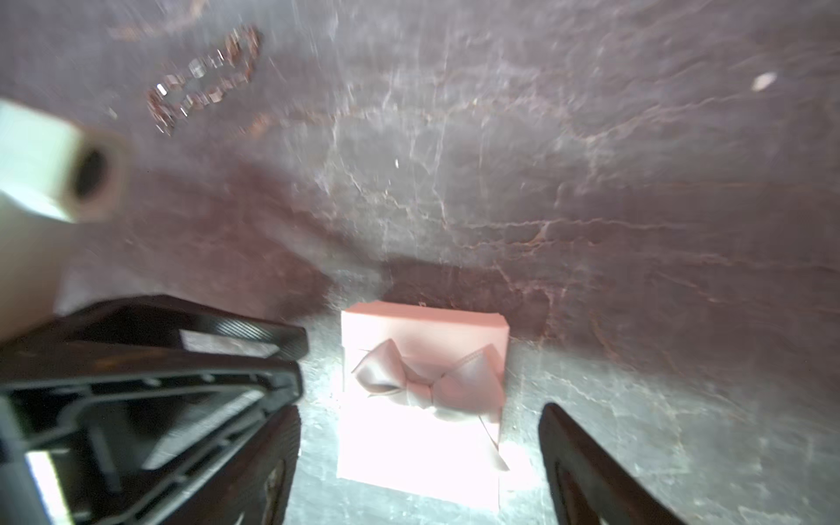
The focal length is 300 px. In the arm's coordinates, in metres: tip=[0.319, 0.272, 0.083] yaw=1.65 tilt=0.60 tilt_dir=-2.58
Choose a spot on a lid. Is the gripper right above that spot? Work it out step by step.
Lid: at (423, 445)
Going straight down, the gripper lands at: (437, 392)
Error right in the picture ≈ -0.007 m
Error up in the picture ≈ -0.023 m
Picture right, in the arm's axes = (cos(yaw), sin(yaw)) = (cos(1.65), sin(1.65)) = (-0.079, 0.997)
Picture up, in the arm's axes = (-sin(yaw), cos(yaw)) = (-0.997, -0.079)
Move = error right × picture right + error up × picture up = -0.007 × (-0.079, 0.997) + (-0.023) × (-0.997, -0.079) = (0.023, -0.005) m
Goal = tip + move = (0.319, 0.272) + (0.023, -0.005) = (0.342, 0.267) m
Distance to move = √(0.023² + (-0.005)²) = 0.024 m
Lined up (within 0.02 m)? 0.024 ≥ 0.02, so no
